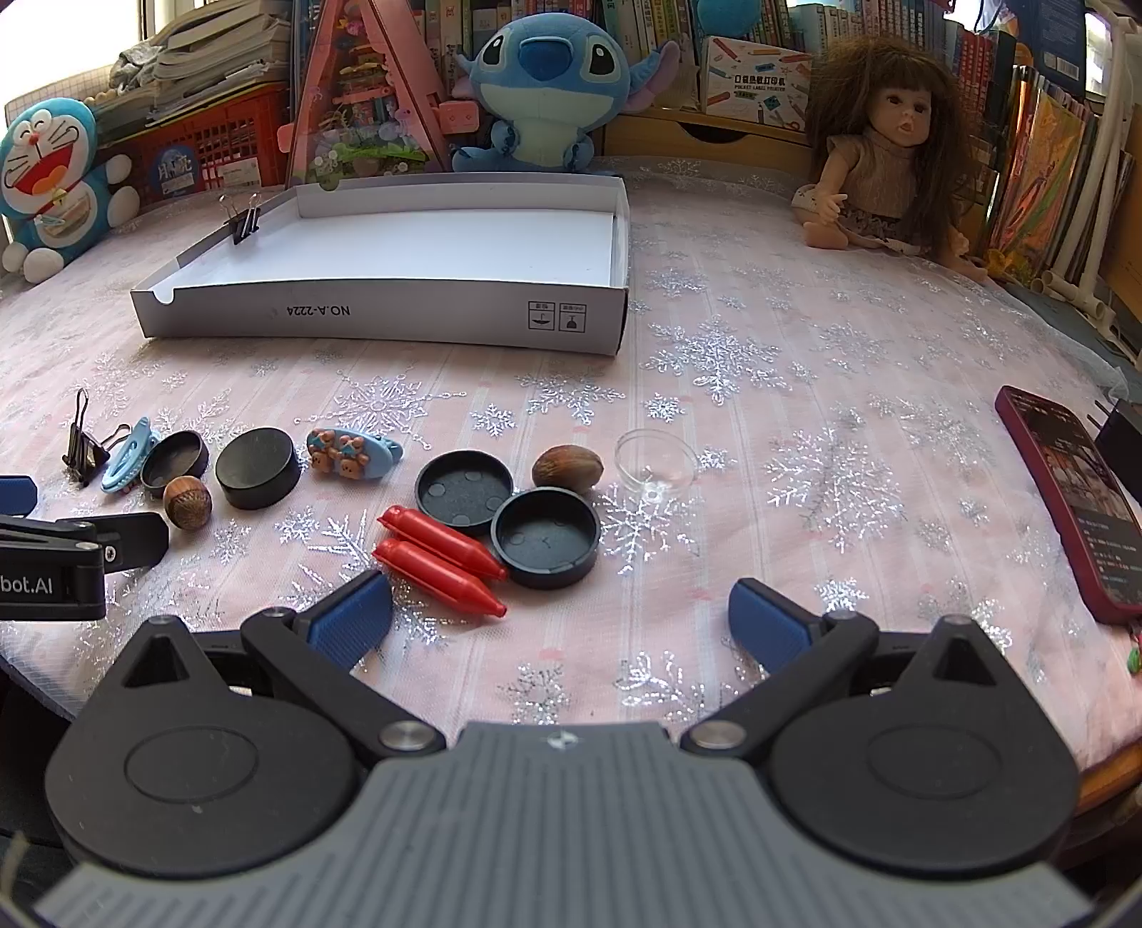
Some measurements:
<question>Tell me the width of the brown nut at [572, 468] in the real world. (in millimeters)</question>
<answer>15 mm</answer>
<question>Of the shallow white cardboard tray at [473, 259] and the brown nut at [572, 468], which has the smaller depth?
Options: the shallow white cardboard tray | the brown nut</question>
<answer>the brown nut</answer>
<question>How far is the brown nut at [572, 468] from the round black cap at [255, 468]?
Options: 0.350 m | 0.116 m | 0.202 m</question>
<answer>0.116 m</answer>
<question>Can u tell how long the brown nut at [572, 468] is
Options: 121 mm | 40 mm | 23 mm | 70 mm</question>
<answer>23 mm</answer>
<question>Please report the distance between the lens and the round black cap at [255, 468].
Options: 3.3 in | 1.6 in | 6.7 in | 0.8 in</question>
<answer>6.7 in</answer>
